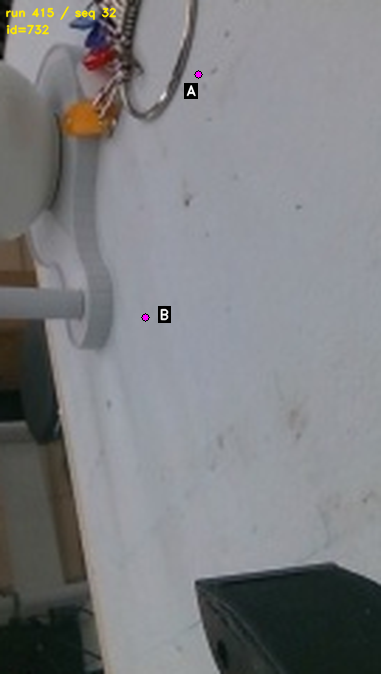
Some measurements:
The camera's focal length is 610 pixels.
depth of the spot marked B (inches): 13.2
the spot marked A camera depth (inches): 11.0
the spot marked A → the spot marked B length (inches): 4.9
